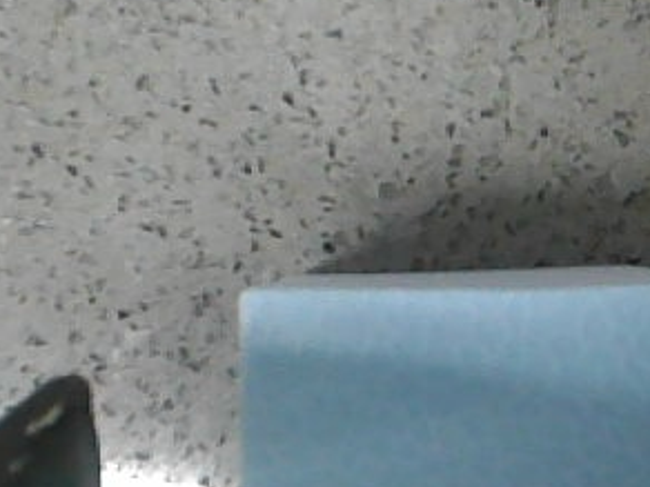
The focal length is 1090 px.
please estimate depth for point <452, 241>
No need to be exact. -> ~195 millimeters
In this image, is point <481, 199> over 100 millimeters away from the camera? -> yes
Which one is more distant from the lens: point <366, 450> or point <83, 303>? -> point <83, 303>
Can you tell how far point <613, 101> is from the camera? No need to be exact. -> ~193 millimeters
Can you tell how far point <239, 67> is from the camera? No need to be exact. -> ~199 millimeters
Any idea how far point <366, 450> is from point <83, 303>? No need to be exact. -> ~80 millimeters
